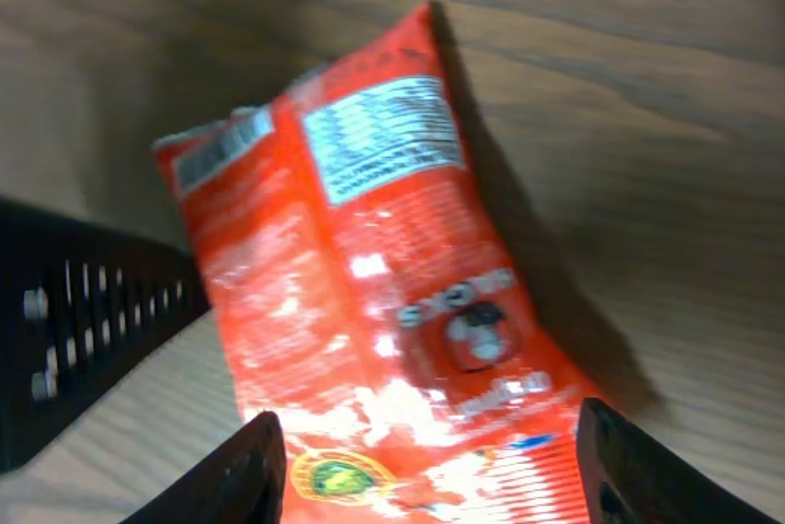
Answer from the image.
Query: If the image is given a quarter turn clockwise, would the barcode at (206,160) end up below or above the red pouch?
Result: above
Query: Would choosing the red pouch be an error if the request was for whichever of the red pouch and the barcode is further right in the image?
Result: no
